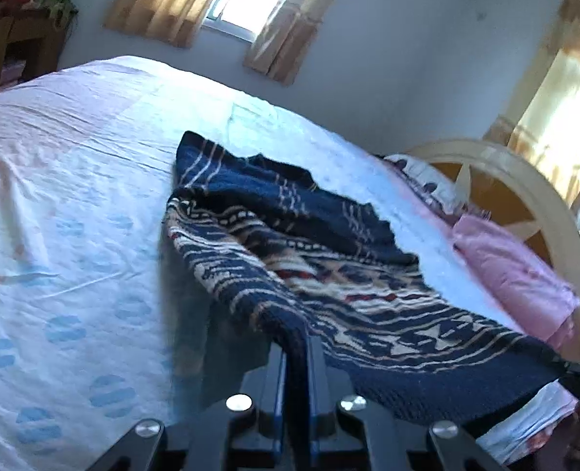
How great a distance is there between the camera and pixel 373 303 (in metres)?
0.335

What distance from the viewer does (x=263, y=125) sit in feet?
2.985

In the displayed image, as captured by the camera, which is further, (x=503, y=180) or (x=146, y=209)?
(x=503, y=180)

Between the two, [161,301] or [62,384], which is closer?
[62,384]

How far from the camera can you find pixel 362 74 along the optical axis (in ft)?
6.975

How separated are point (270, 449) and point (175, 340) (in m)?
0.161

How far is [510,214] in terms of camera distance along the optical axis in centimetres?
108.7

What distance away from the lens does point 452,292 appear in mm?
590

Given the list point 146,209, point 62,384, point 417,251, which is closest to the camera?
point 62,384

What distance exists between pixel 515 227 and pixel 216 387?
4.522ft

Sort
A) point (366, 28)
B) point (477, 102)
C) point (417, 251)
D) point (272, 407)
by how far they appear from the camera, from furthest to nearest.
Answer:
point (366, 28), point (477, 102), point (417, 251), point (272, 407)

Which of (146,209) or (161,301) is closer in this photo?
(161,301)

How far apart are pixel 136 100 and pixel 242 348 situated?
24.87 inches

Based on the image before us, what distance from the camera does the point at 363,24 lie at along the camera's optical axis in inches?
73.47

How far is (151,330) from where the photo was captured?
192 millimetres

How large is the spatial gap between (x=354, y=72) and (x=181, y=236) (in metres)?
2.365

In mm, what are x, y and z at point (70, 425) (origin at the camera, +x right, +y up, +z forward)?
(-129, -103, 107)

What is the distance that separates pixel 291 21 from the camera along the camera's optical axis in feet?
5.618

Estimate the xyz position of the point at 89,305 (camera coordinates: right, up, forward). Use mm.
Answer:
(-149, -47, 177)

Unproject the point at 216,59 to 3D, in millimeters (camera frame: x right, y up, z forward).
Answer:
(-545, 1320, 1862)

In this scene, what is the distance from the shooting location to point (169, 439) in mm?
59

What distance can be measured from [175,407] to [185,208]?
0.710ft

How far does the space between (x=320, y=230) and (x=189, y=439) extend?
37.7cm
